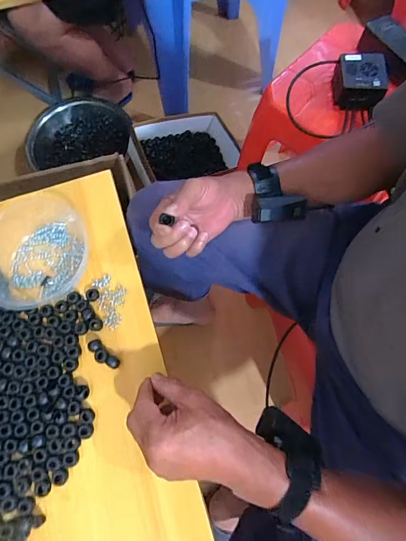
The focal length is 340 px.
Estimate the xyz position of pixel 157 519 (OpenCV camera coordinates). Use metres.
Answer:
(-0.050, 0.276, 0.396)

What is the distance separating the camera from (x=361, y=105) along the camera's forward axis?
21.20 inches

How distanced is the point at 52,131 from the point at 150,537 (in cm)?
103.8

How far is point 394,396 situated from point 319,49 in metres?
0.595

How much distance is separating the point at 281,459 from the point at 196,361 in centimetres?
56.3

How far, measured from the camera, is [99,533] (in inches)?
15.16

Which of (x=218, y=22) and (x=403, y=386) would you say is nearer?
(x=403, y=386)

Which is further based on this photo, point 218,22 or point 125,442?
point 218,22

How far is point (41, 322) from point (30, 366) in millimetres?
53

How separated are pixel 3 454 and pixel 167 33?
36.56 inches

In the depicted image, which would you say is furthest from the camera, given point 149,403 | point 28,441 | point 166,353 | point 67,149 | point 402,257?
point 67,149

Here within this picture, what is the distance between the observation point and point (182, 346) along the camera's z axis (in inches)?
35.00

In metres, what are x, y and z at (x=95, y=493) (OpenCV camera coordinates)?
(-0.120, 0.248, 0.397)

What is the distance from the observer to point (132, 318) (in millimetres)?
444

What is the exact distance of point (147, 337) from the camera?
43.7 centimetres

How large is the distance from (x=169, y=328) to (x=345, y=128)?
24.20 inches

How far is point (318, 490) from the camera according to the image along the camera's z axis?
0.319m

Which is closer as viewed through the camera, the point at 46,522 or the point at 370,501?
the point at 370,501

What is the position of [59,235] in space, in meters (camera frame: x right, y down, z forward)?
(-0.199, -0.049, 0.473)

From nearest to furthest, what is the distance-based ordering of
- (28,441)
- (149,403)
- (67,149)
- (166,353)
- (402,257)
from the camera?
(402,257)
(149,403)
(28,441)
(166,353)
(67,149)

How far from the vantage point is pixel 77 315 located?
0.442 meters

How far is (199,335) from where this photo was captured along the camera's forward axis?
0.903 meters

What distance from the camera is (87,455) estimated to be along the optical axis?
0.407 m
